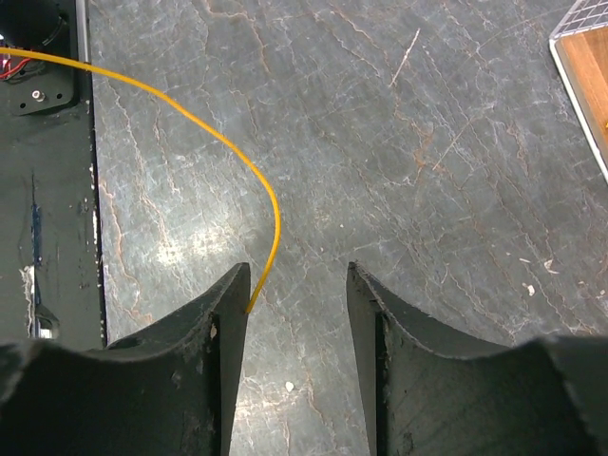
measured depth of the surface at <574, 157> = 30.6 centimetres
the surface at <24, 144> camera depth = 37.0 centimetres
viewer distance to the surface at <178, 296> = 32.0 centimetres
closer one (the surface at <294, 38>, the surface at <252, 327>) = the surface at <252, 327>
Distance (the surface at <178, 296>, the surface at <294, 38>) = 27.1 centimetres
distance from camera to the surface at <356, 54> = 35.3 centimetres
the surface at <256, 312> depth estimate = 30.9 centimetres
